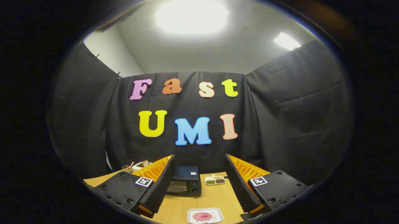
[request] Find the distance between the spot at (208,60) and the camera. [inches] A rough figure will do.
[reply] roughly 90 in
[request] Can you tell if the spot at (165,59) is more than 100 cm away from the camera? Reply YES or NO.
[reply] YES
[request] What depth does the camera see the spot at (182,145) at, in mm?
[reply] roughly 933 mm
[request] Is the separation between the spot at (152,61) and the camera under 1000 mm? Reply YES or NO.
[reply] NO
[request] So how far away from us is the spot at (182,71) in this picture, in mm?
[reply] roughly 1244 mm
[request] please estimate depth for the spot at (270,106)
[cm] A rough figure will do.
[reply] roughly 85 cm
